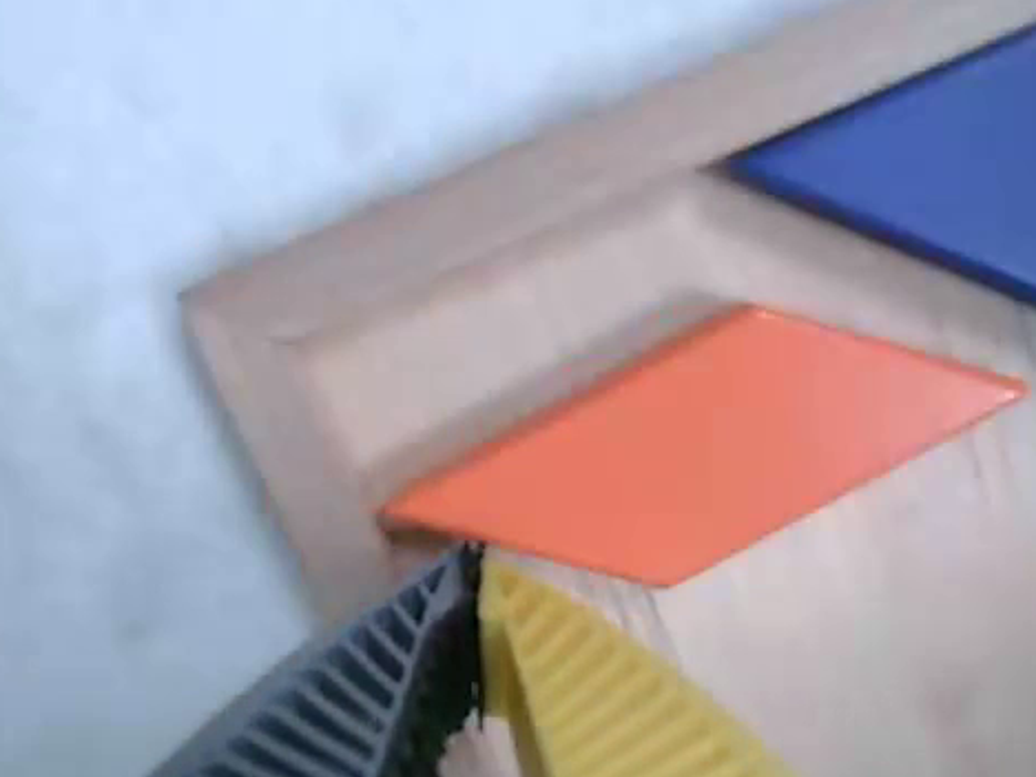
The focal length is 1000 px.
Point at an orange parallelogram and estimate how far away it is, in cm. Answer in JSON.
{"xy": [713, 439], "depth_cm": 11.9}
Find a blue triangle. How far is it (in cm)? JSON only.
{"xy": [1014, 167], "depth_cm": 11.5}
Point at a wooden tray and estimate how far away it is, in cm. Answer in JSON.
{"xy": [468, 251], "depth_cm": 11.5}
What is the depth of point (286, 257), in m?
0.115
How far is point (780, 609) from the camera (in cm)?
13.0
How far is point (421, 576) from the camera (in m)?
0.115
